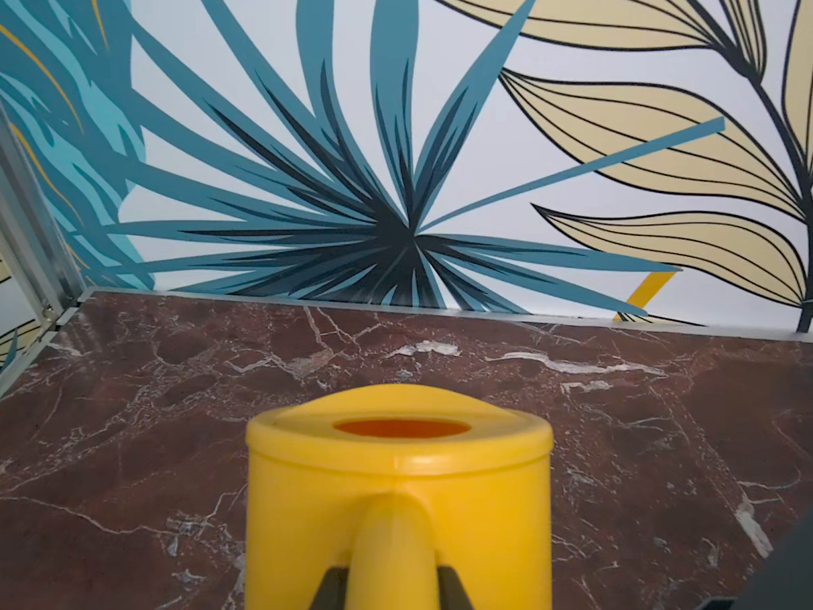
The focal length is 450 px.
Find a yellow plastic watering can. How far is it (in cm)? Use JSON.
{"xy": [399, 476], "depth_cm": 9.9}
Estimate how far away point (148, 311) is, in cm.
45.2
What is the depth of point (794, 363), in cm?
41.9
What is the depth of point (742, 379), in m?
0.41
